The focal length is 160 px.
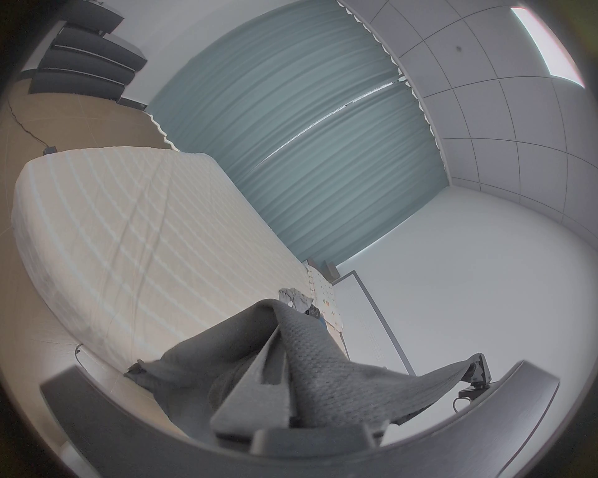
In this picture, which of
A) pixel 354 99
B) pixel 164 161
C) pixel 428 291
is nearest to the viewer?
pixel 164 161

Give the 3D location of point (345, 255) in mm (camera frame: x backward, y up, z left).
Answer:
(-2228, -238, -667)

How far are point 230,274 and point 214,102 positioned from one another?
1.885m

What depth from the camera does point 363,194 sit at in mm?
1880

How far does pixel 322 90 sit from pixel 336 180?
1.048 metres

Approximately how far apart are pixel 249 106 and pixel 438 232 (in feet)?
8.351

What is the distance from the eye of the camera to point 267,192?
180.4 centimetres

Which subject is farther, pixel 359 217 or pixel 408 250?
pixel 359 217

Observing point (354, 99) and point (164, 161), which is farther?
point (354, 99)

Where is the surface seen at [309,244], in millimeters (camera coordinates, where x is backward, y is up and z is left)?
(-2114, -73, -153)

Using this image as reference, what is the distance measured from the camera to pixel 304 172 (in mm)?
1739

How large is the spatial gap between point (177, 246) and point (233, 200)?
77.4cm

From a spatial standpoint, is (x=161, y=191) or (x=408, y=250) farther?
(x=408, y=250)

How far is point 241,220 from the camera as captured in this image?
3.675 ft

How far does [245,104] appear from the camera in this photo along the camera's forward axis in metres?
1.372

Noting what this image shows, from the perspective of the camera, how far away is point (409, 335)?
1.004m

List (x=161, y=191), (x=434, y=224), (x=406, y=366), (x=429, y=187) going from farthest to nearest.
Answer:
(x=429, y=187), (x=434, y=224), (x=406, y=366), (x=161, y=191)

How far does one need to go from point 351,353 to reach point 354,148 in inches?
82.34

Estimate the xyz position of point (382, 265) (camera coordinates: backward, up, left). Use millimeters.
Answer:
(-1764, -317, -996)

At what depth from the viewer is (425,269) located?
1339 millimetres

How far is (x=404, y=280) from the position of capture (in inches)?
55.82

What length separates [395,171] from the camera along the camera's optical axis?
1.774 meters

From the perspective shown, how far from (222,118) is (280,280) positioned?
1.777 m
